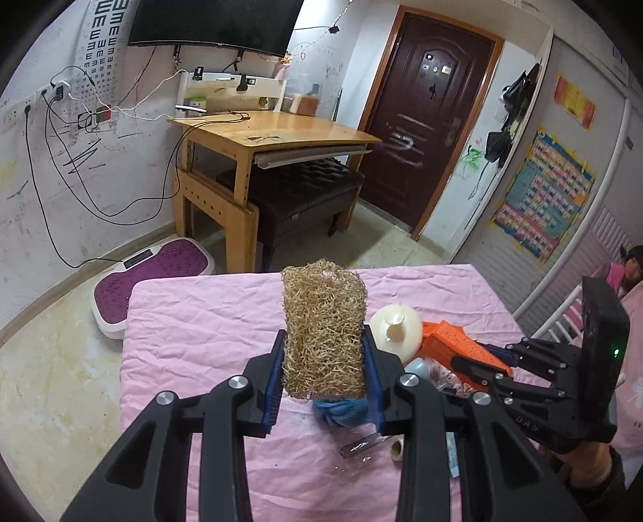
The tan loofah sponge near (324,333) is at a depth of 10.7 centimetres.
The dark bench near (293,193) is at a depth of 105.5 centimetres.
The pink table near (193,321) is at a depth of 21.4 centimetres.
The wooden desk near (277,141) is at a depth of 77.7 centimetres.
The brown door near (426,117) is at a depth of 156.2 centimetres.
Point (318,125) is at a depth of 124.0 centimetres.
